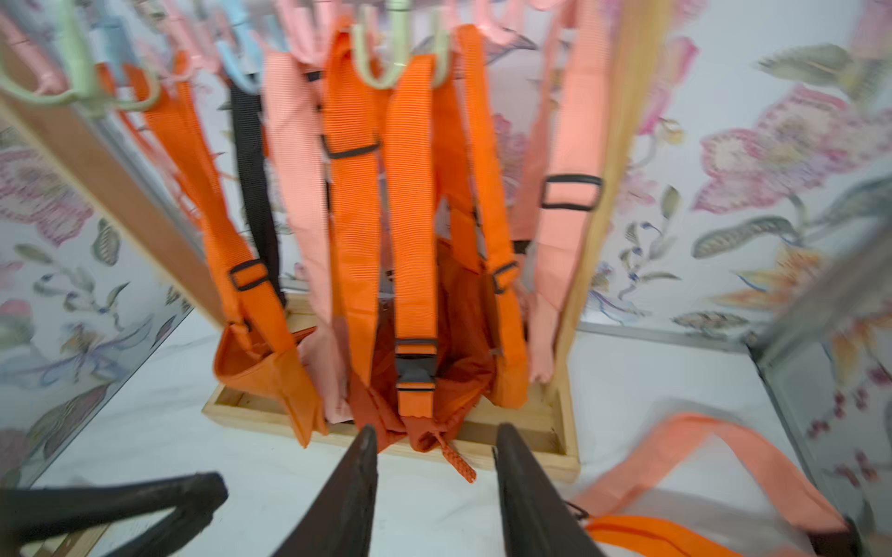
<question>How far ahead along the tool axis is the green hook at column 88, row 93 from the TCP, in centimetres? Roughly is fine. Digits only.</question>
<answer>18</answer>
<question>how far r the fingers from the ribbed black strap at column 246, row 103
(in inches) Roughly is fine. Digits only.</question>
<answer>11</answer>
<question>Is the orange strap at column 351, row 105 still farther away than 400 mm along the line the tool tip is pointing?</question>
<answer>Nope</answer>
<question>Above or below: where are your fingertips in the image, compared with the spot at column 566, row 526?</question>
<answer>Above</answer>
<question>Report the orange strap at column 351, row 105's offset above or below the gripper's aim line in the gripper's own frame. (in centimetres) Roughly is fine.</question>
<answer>9 up</answer>
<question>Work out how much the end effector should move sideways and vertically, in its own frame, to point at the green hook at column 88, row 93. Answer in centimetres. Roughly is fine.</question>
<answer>24 to the left / 9 up</answer>
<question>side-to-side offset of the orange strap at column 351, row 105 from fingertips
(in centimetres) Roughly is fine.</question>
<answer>6 to the left</answer>
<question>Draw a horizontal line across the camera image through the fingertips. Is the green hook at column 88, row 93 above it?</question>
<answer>Yep</answer>
